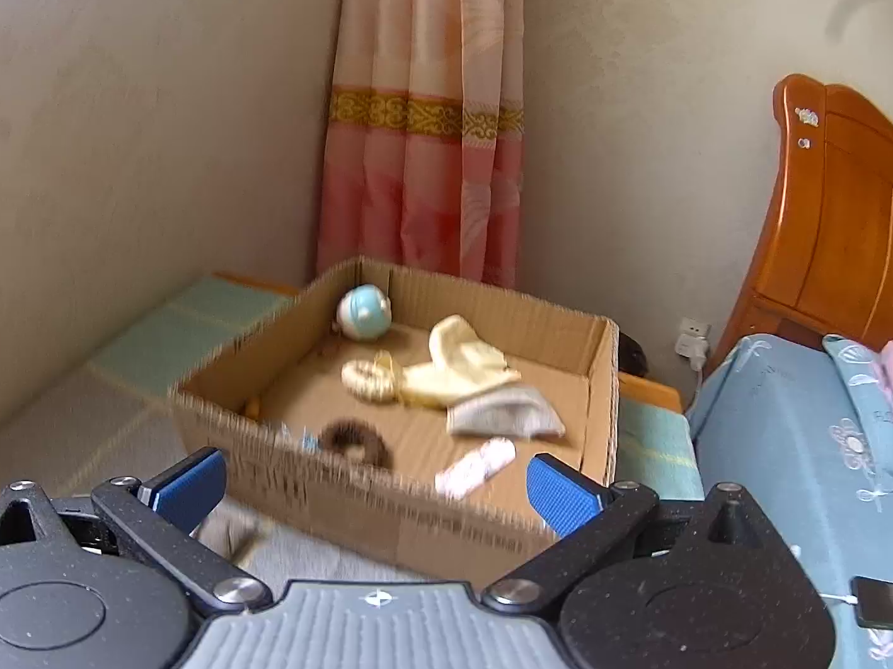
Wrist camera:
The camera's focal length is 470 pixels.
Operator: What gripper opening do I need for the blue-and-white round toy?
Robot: 0.048 m
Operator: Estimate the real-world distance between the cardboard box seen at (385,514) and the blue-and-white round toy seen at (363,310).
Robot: 0.214 m
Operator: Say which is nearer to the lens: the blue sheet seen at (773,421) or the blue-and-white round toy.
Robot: The blue-and-white round toy
